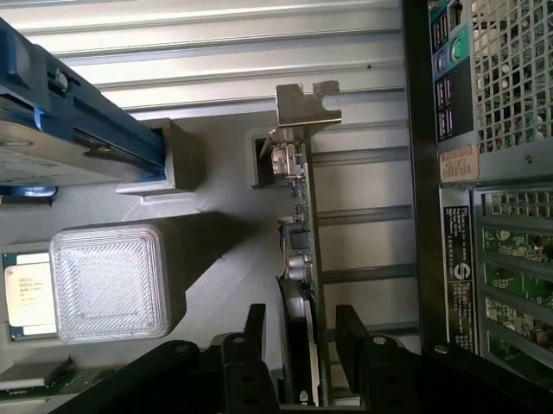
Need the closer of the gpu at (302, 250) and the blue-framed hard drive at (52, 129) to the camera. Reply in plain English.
That's the blue-framed hard drive.
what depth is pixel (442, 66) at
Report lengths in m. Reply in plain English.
It's 0.195 metres away.
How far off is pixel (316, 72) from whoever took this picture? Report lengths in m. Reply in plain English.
0.225 metres from the camera.
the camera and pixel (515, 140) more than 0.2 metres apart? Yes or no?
no
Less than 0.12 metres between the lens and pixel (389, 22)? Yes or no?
no
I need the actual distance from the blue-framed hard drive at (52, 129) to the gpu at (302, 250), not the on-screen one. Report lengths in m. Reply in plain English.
Roughly 0.101 metres.
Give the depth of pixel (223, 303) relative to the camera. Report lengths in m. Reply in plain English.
The camera is 0.221 metres from pixel (223, 303).
